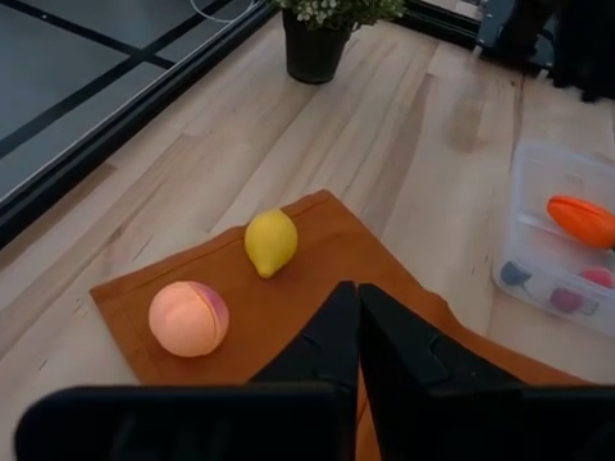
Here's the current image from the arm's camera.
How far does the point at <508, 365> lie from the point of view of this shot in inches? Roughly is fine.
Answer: The camera is separated from the point at <508, 365> by 13 inches.
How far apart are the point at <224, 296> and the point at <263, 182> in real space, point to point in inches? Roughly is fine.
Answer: Taking depth into account, the point at <224, 296> and the point at <263, 182> are 5 inches apart.
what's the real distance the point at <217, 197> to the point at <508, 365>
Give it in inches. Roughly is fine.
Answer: Measured in 3D, the distance from the point at <217, 197> to the point at <508, 365> is 12 inches.
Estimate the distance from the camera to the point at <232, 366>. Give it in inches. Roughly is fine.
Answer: The distance between the lens and the point at <232, 366> is 12 inches.
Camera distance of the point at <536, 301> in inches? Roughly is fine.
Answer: The depth of the point at <536, 301> is 15 inches.
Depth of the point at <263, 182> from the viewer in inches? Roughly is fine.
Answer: The camera is separated from the point at <263, 182> by 17 inches.
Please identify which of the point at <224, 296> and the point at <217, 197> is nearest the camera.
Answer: When the point at <224, 296> and the point at <217, 197> are compared by distance to the camera, the closer is the point at <224, 296>.
